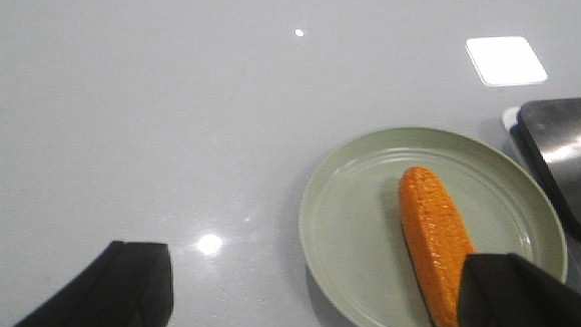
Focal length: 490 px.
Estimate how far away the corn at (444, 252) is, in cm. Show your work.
Physical size ≈ 4.4 cm
Edge pixels: (411, 262), (472, 244)
Size in the image = sqrt((472 - 411)^2 + (262 - 244)^2) = 64 px
Depth = focal length * physical size / size in the image = 490 * 4.4 / 64 = 33.7 cm
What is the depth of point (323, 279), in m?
0.341
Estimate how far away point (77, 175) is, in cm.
41.0
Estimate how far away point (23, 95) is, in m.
0.462
